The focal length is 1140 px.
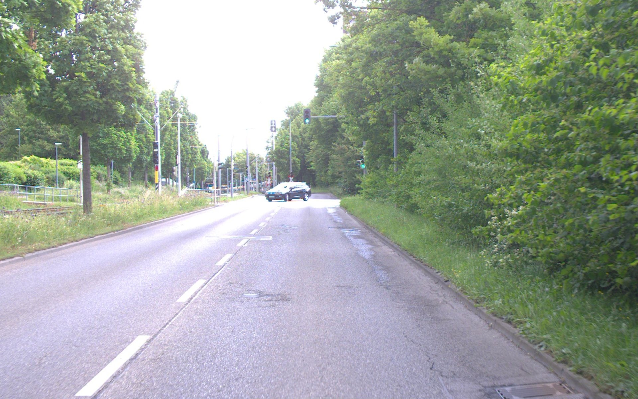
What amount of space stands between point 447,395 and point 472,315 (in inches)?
190

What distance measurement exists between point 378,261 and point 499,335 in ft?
36.0

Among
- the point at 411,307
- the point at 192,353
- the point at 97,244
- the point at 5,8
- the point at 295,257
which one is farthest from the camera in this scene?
the point at 97,244

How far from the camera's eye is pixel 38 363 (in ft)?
31.0

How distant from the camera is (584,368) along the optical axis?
831cm

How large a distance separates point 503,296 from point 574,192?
2751 millimetres

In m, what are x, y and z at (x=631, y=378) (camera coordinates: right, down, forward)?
(2.05, 1.19, 7.43)

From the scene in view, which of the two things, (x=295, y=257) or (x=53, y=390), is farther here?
(x=295, y=257)

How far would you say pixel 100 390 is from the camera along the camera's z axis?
8.40 m

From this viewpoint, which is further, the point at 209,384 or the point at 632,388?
the point at 209,384

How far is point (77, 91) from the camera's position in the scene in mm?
32493

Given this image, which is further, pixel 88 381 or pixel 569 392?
pixel 88 381

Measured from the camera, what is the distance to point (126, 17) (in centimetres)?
3332

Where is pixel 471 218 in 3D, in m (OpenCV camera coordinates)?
(2.56, 0.38, 18.80)

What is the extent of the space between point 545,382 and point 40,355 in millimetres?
4345

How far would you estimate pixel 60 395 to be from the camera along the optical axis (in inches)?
319

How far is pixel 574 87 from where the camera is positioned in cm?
997

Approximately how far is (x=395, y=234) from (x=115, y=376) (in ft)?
66.7

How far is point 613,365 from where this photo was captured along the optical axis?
7.87m

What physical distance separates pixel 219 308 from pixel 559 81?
17.2ft

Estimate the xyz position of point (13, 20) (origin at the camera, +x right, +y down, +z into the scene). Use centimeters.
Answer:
(-547, -313, 2057)

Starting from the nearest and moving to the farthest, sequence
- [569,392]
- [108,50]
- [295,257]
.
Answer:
[569,392] → [295,257] → [108,50]

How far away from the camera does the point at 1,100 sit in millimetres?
22884
